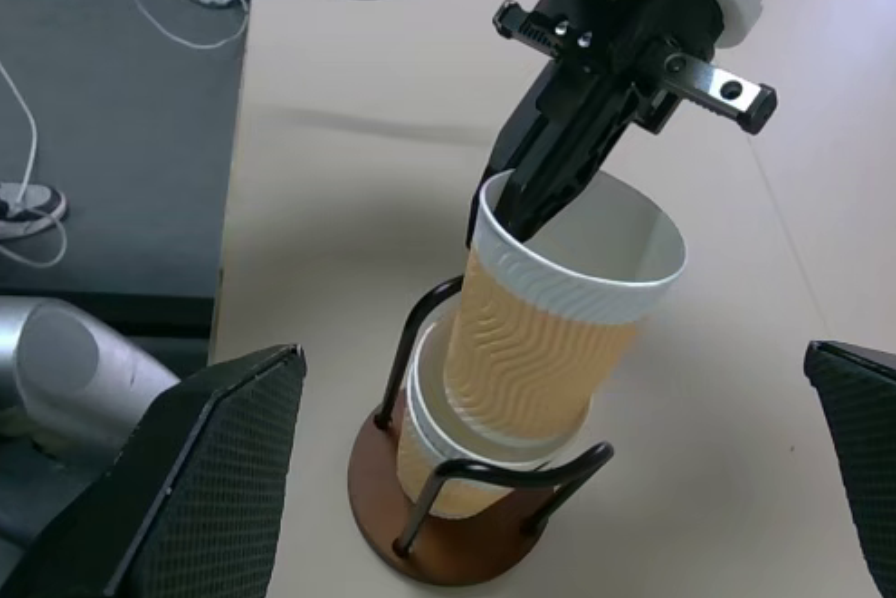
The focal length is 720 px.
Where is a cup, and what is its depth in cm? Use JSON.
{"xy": [552, 305], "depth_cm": 21.5}
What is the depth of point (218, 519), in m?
0.071
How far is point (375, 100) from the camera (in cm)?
48.2
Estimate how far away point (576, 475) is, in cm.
24.3
